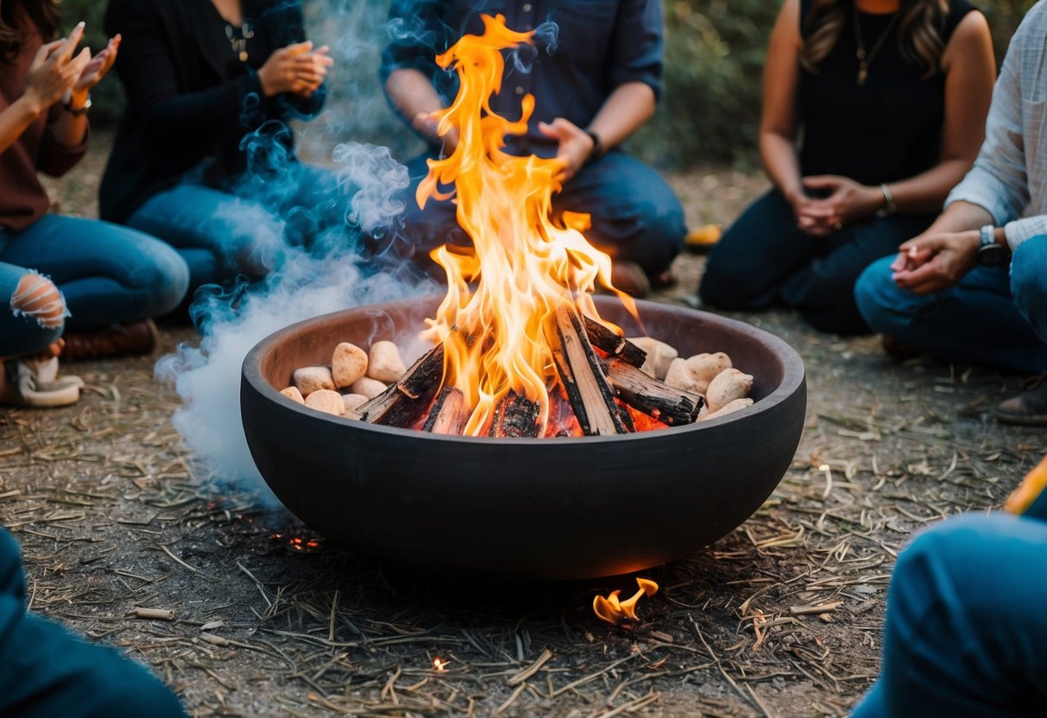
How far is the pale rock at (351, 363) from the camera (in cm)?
262.1
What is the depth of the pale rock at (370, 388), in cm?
266.0
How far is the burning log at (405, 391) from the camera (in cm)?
229.9
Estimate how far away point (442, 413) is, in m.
2.25
